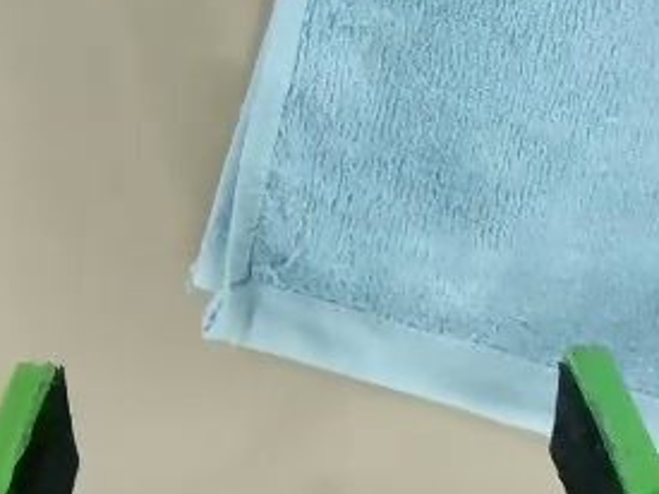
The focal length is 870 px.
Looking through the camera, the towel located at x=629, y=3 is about 8 in away.
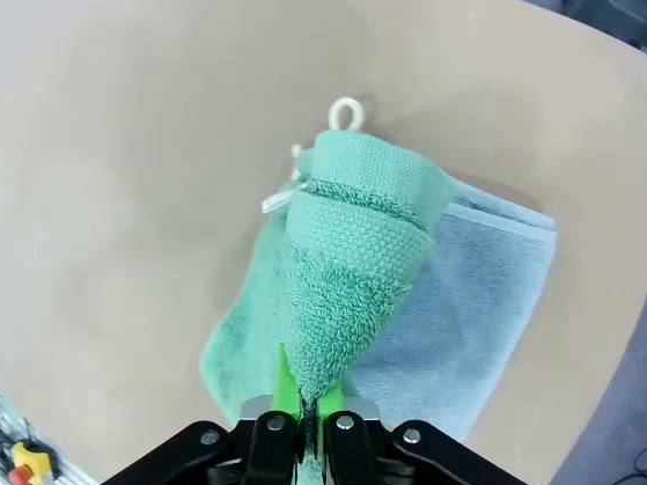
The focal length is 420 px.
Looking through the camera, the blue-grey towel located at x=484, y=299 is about 10 in away.
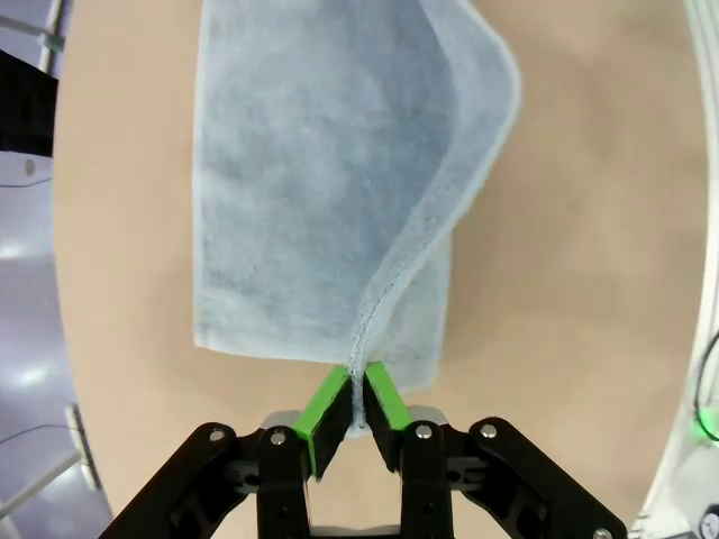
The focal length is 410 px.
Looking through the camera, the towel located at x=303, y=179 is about 11 in away.
